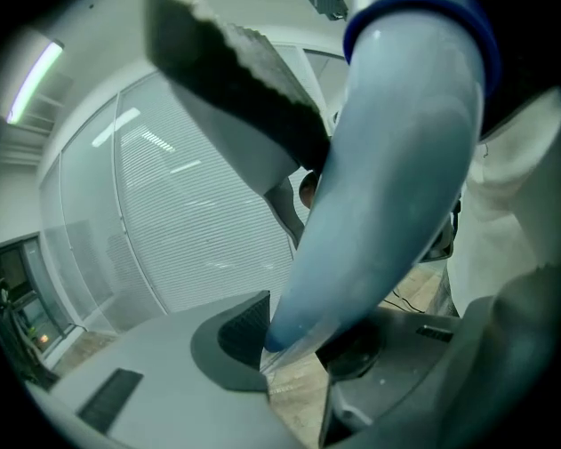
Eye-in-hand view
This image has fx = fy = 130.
Length of the straight line joining the spot at (244, 200) and the spot at (188, 194)? Report lengths in cm. Roughly is fine. Reply in plain English.
Answer: The distance of the spot at (244, 200) from the spot at (188, 194) is about 38 centimetres.
Is the spot at (242, 277) at a shallower depth than the spot at (191, 186)? Yes or no?
Answer: No
What's the depth to the spot at (188, 194)? Report lengths in cm. Roughly is fine. Reply in plain English.
Answer: The estimated depth of the spot at (188, 194) from the camera is 79 centimetres.
Camera distance of the spot at (206, 283)? Report lengths in cm. Roughly is fine. Reply in plain English.
Answer: By my estimate, the spot at (206, 283) is 90 centimetres from the camera.
camera to the spot at (253, 252) distance pls
Report lengths in cm. Roughly is fine. Reply in plain English.
Answer: The spot at (253, 252) lies at roughly 92 centimetres from the camera.
The spot at (244, 200) is how far from the camera? Report lengths in cm. Roughly is fine. Reply in plain English.
Answer: The z-distance from the camera to the spot at (244, 200) is 86 centimetres.
Estimate depth: the spot at (184, 250). Report lengths in cm. Roughly is fine. Reply in plain English.
Answer: The spot at (184, 250) appears at a camera distance of 84 centimetres.
